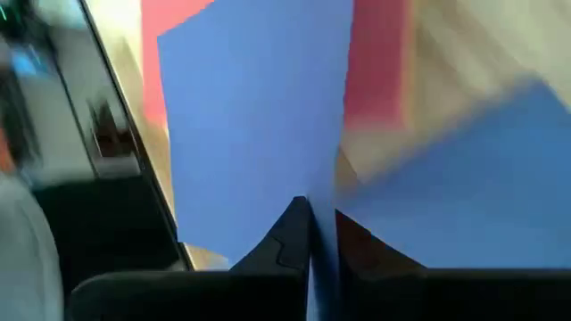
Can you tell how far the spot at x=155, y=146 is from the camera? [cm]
35.4 centimetres.
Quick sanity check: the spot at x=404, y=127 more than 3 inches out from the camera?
Yes.
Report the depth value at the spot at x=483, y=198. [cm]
17.1 centimetres.
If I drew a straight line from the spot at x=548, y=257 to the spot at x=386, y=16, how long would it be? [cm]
16.8 centimetres.
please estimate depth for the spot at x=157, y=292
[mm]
34 millimetres.
